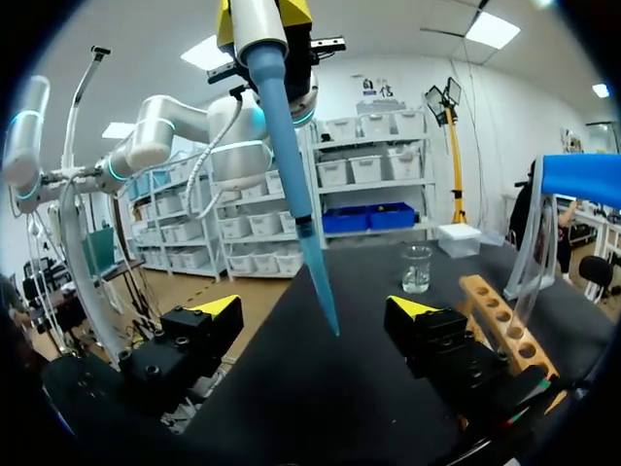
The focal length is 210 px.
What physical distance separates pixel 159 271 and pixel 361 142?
3.746 meters

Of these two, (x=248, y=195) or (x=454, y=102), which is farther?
(x=248, y=195)

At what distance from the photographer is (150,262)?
9.728ft

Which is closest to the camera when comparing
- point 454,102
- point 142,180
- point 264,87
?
point 264,87

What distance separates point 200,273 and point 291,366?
9.140 ft

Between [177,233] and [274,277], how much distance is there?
1.568 metres

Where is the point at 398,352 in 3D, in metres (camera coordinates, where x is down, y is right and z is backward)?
(0.168, 0.122, -0.232)

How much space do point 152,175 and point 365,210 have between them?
3.212m

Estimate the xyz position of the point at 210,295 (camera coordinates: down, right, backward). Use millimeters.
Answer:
(709, -1133, -2055)

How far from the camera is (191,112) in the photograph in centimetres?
43.3

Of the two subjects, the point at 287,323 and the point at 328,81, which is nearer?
the point at 287,323

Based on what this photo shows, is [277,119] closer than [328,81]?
Yes

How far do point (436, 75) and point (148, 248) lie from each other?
17.684 feet

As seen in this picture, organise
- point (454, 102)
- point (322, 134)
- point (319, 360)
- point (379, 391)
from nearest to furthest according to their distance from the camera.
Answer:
1. point (379, 391)
2. point (319, 360)
3. point (454, 102)
4. point (322, 134)

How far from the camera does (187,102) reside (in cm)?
227.0

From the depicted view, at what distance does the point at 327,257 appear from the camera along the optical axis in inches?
26.27

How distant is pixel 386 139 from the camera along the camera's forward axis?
1589 mm

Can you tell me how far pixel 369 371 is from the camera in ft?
0.701

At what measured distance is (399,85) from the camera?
5.904ft

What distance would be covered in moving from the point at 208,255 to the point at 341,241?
199.8 centimetres

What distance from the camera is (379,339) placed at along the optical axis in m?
0.271

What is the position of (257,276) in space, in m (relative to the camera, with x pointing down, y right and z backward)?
(0.538, -0.656, -2.426)

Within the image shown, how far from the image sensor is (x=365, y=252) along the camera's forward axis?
65.1cm
